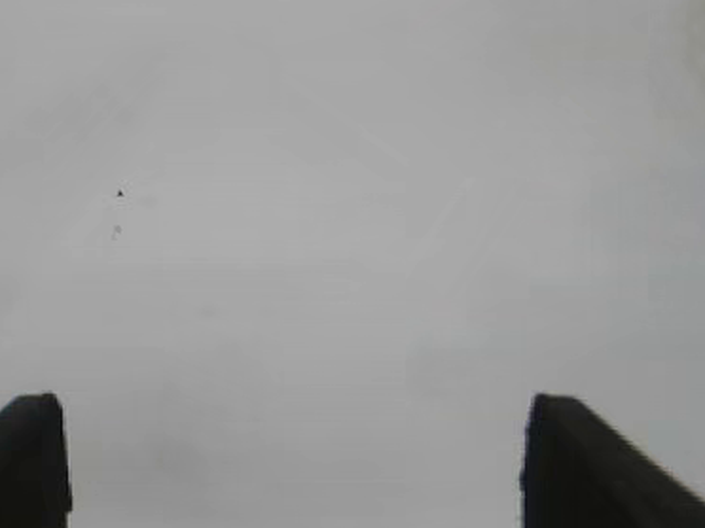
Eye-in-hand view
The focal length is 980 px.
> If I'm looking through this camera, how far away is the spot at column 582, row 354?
It's roughly 39.0 centimetres from the lens.
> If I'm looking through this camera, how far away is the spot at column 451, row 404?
It's roughly 37.9 centimetres from the lens.
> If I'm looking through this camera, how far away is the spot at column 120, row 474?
It's roughly 36.5 centimetres from the lens.
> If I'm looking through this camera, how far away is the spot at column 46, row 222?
It's roughly 43.2 centimetres from the lens.
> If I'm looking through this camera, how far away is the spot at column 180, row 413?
It's roughly 37.9 centimetres from the lens.
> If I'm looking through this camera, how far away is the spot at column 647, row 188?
It's roughly 43.6 centimetres from the lens.
